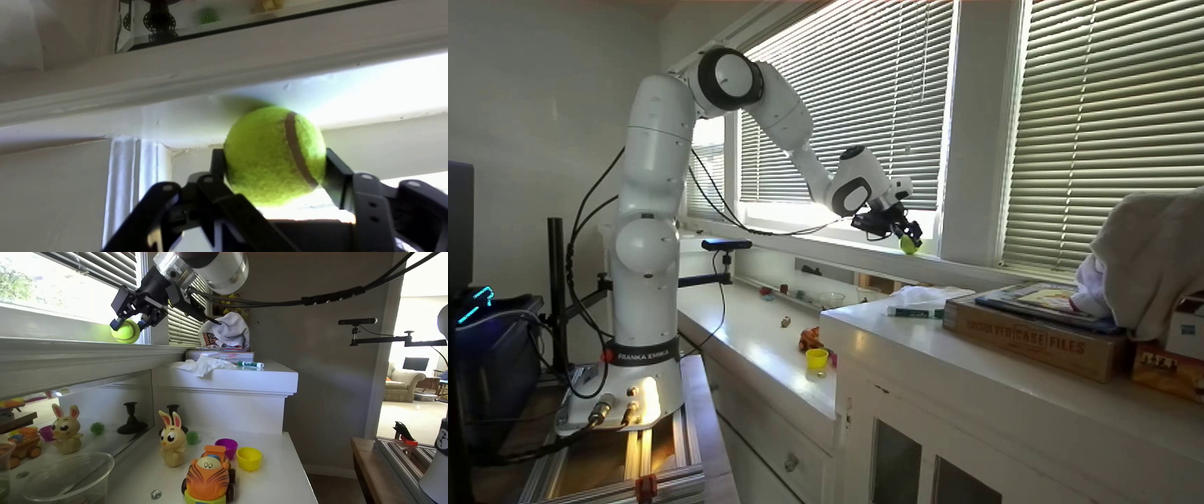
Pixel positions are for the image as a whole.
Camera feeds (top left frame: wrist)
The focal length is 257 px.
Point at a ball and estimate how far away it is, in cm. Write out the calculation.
Position in the image: (269, 157)
Edges: (226, 160), (327, 151)
Size in the image = √((327 − 226)² + (160 − 151)²) = 101 px
Real size ≈ 5.8 cm
Distance = focal length × real size ÷ size in the image = 257 × 5.8 ÷ 101 = 14.8 cm
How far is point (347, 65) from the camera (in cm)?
14.4
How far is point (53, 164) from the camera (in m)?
0.18
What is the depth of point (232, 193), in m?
0.11
